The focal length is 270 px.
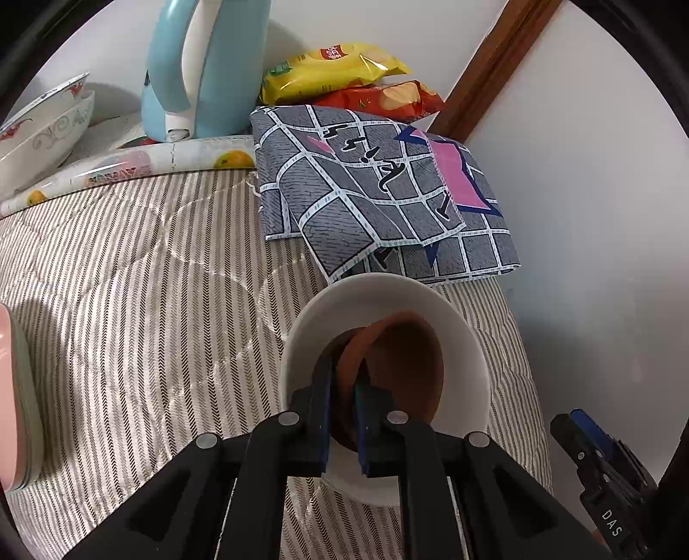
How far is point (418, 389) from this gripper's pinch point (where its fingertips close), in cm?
4.4

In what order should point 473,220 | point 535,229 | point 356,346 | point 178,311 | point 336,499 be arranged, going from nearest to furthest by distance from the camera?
point 356,346, point 336,499, point 178,311, point 473,220, point 535,229

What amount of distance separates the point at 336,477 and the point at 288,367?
5.6 centimetres

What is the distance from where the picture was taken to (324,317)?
0.13 metres

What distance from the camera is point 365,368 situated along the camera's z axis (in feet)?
0.34

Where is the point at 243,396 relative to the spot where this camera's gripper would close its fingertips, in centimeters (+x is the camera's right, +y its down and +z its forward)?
(-5.8, 2.4, 1.4)

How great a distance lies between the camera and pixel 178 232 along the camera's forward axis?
6.97 inches

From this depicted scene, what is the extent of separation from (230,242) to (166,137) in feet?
0.48

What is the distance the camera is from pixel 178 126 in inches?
7.05

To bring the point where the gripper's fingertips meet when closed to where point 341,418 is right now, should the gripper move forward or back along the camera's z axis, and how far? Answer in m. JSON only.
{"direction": "back", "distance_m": 0.034}

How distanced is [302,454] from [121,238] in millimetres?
211

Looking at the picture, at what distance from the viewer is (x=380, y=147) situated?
215 mm

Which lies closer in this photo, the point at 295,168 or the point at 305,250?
the point at 295,168

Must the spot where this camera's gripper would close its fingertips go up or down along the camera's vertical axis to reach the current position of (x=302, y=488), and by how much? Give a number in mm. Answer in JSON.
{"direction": "down", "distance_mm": 79}

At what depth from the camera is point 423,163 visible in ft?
0.75

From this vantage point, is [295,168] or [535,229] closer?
[295,168]

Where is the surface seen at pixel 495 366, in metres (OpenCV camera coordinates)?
(0.151, 0.065, 0.221)

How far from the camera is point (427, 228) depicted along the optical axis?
21.8 cm

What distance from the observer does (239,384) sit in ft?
0.48

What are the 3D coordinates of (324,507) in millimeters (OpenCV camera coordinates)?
(-10, 128, 126)

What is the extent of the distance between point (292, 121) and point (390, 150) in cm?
9.6

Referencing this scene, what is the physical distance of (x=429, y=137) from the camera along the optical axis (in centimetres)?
25.9

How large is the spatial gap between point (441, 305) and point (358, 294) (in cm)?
5.3

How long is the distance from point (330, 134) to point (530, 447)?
14.37 inches

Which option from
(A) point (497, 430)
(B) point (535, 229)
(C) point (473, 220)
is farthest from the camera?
(B) point (535, 229)

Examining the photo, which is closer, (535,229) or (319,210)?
(319,210)

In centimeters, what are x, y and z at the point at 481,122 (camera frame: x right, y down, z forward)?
(26.5, -33.2, 36.1)
